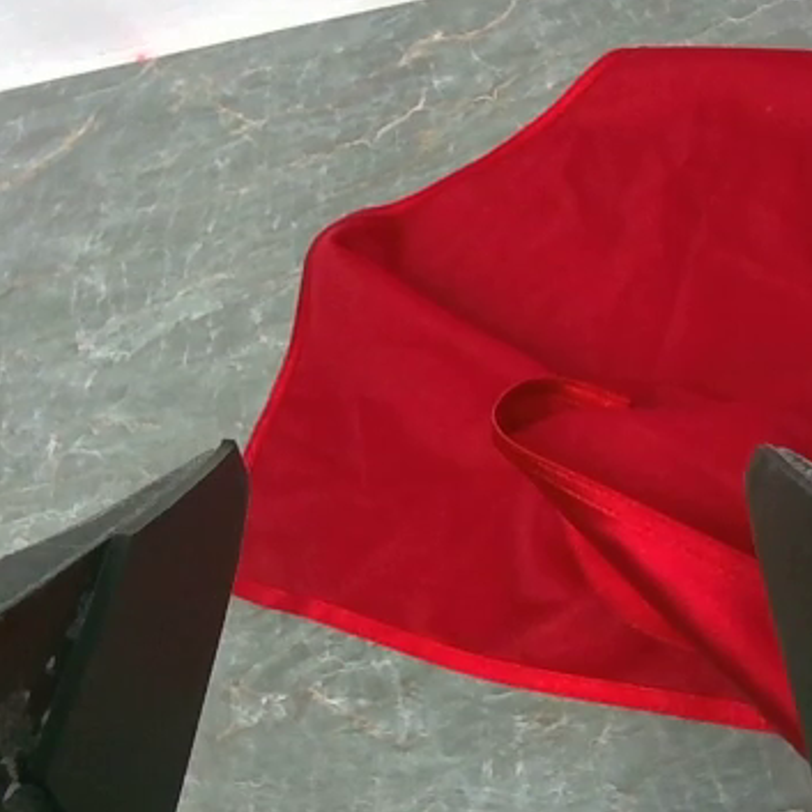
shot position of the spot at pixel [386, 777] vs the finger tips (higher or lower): lower
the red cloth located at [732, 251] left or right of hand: right
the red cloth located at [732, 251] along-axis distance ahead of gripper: 0.214 meters
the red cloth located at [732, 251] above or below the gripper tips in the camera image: above
